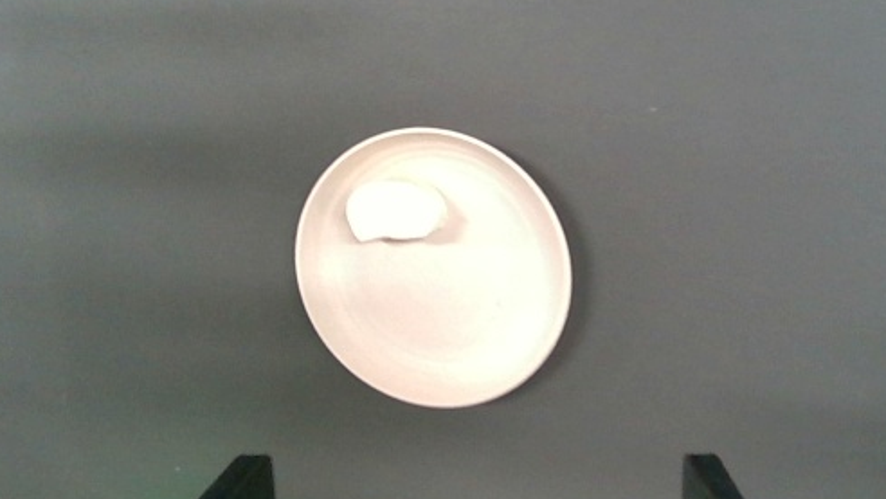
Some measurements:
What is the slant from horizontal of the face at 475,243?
1 deg

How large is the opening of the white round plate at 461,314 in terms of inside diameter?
0.185 meters

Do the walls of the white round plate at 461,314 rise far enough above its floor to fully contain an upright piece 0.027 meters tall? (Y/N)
N

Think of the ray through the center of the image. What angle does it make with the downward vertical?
21 deg

